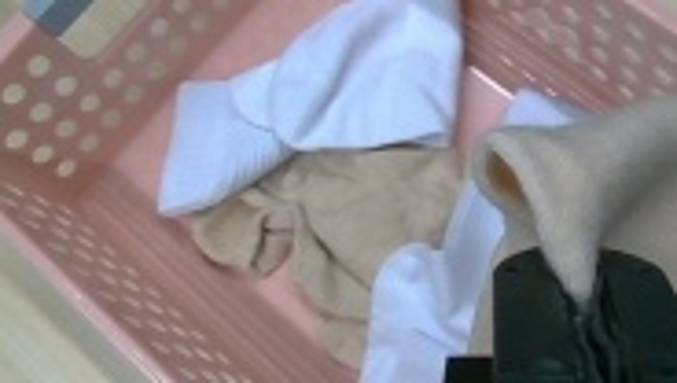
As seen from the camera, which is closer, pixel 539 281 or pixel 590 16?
pixel 539 281

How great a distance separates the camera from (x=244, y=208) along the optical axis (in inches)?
14.58

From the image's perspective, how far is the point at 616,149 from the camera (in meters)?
0.120

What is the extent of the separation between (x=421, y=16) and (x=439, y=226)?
100 mm

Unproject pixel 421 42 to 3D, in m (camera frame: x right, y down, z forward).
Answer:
(0.039, -0.067, 0.367)

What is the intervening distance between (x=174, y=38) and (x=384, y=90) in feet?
0.336

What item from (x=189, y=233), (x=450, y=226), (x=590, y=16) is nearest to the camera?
(x=590, y=16)

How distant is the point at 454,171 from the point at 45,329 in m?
0.202

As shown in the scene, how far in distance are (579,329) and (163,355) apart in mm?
220

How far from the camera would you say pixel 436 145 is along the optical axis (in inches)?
13.83

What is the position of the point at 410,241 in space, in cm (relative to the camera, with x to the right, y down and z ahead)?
(3.1, 2.1, 33.5)

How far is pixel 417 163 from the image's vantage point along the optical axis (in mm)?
351

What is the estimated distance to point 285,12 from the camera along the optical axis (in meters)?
0.413

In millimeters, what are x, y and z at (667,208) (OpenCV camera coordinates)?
(61, 3, 142)

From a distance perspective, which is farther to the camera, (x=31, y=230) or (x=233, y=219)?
(x=233, y=219)

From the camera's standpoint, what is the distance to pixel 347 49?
1.201 ft

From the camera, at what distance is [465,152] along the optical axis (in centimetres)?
35.7

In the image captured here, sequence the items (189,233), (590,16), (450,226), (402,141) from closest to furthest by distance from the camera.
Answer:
(590,16)
(450,226)
(402,141)
(189,233)

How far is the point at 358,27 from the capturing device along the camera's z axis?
369 millimetres

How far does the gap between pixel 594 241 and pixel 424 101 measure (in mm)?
246

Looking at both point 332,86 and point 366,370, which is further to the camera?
point 332,86

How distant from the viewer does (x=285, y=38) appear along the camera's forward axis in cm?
40.8

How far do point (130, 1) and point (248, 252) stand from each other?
164mm
